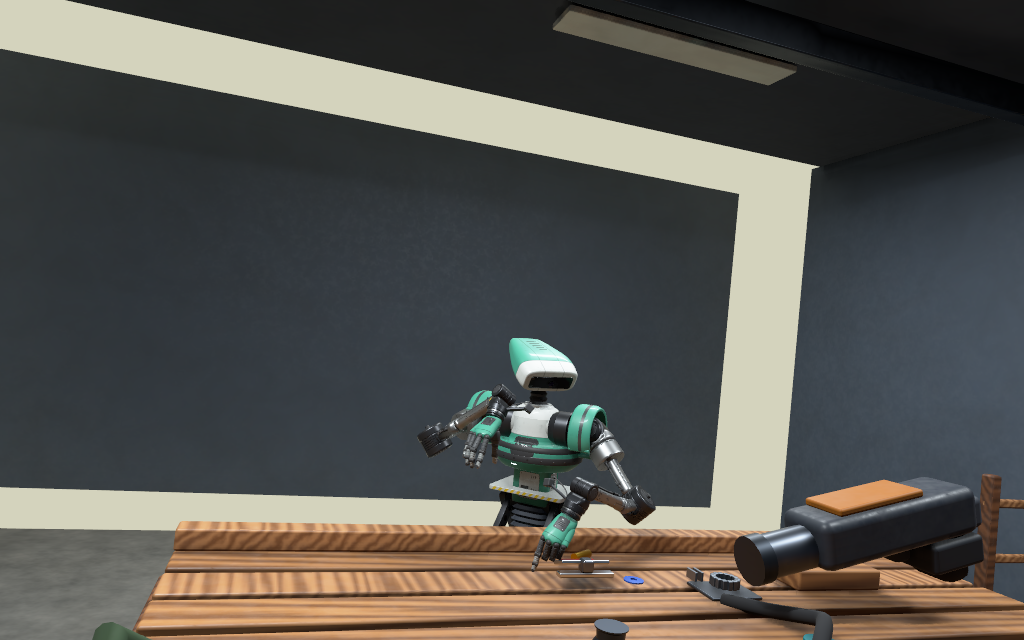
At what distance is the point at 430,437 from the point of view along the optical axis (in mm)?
2285

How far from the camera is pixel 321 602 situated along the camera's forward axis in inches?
61.22

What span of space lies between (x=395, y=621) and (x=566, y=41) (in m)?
3.662

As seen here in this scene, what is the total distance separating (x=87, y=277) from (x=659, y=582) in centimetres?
538.4

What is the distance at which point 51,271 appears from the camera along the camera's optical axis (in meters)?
5.479

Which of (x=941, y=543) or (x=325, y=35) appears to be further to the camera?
(x=325, y=35)

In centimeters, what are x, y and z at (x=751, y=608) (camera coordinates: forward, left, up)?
(176.3, -61.3, -73.8)

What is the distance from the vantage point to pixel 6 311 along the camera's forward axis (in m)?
5.383

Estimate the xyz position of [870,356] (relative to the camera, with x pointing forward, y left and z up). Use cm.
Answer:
(546.2, -284.2, -28.9)

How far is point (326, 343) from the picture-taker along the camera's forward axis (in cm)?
613.7

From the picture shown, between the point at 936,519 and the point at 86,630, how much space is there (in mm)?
3492

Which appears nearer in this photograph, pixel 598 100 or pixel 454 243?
pixel 598 100

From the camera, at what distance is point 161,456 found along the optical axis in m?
5.722

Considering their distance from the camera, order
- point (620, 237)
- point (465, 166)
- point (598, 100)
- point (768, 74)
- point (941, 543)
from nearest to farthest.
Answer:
1. point (941, 543)
2. point (768, 74)
3. point (598, 100)
4. point (465, 166)
5. point (620, 237)

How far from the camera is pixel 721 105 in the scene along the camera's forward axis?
501.0 cm

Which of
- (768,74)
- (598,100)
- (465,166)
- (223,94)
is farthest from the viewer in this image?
(465,166)

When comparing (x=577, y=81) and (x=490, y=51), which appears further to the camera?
(x=577, y=81)

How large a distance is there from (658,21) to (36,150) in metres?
4.955

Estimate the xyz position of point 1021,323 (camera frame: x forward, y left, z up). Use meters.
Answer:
(4.370, -3.231, -0.022)

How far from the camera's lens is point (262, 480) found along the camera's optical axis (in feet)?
19.578

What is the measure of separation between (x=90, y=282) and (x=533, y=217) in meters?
3.869

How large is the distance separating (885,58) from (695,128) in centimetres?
200.0

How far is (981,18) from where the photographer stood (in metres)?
3.489
